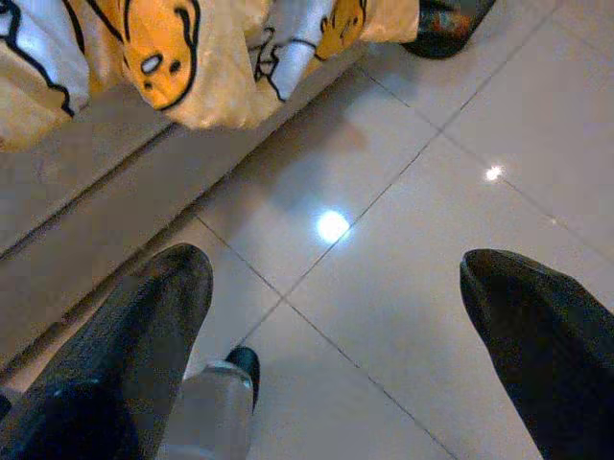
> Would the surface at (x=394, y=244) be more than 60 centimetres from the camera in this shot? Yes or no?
yes
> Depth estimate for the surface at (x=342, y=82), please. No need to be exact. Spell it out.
eighty-eight centimetres
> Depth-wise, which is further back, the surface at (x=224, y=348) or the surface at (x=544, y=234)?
the surface at (x=544, y=234)
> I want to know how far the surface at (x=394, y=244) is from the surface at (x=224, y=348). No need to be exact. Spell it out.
thirty-seven centimetres
